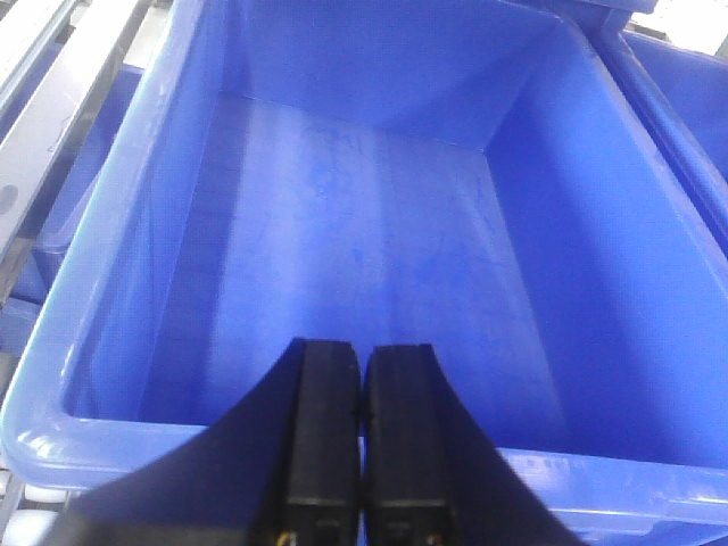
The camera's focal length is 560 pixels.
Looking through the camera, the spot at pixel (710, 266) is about 33 cm away.
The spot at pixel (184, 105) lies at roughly 35 cm from the camera.
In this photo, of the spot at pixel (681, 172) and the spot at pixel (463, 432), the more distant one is the spot at pixel (681, 172).
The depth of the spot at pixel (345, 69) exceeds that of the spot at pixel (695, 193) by 17 cm.
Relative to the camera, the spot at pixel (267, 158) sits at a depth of 53 cm.
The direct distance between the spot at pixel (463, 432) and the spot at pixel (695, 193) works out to 38 cm.
